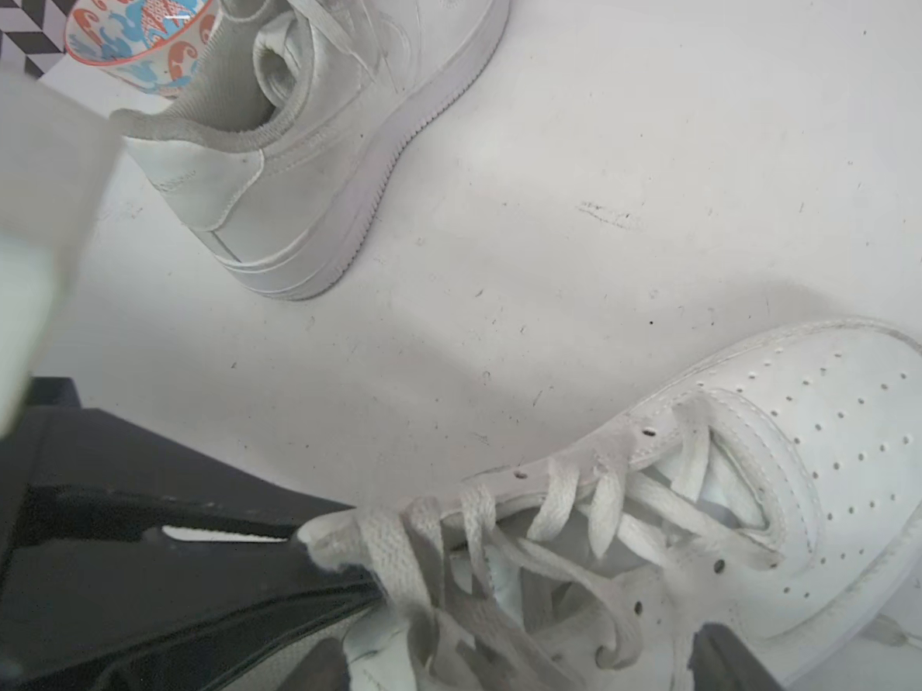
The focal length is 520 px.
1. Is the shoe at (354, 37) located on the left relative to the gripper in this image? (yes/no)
yes
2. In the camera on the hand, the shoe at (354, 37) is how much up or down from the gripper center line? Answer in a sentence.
According to the wrist camera, the shoe at (354, 37) sits relative to the claw's center line at 0.105 metres up.
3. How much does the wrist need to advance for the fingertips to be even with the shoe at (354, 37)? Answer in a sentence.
The gripper's remaining advance to be level with the shoe at (354, 37) is 0.226 metres.
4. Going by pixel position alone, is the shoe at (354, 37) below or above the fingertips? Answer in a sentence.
In the 2D image, the shoe at (354, 37) is above the fingertips.
